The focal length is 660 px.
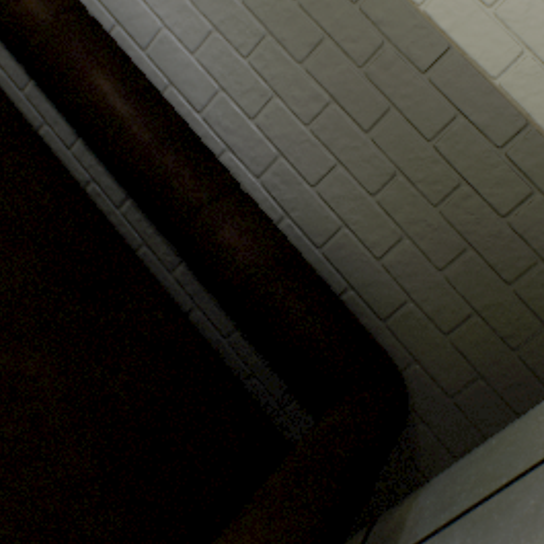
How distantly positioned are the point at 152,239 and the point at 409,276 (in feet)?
2.50

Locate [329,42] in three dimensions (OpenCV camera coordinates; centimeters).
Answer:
(15, -58, 160)

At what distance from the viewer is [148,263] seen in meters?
1.97

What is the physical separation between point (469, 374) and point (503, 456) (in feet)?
0.75

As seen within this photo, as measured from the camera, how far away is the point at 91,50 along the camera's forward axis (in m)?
1.77

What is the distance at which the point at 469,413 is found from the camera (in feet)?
5.44

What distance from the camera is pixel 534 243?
4.95ft

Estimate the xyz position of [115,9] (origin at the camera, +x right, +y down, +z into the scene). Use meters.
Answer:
(-0.44, -0.76, 1.83)

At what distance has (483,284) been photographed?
1.58m

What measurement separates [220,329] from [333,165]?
1.92 ft

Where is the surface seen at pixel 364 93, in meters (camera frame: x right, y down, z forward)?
(0.23, -0.45, 1.59)

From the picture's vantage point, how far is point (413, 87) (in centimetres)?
154

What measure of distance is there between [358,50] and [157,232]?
78cm

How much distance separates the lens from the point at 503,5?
142 cm

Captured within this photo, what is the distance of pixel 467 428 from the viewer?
167 centimetres

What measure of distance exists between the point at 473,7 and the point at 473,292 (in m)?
0.67

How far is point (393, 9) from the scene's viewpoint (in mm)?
1521
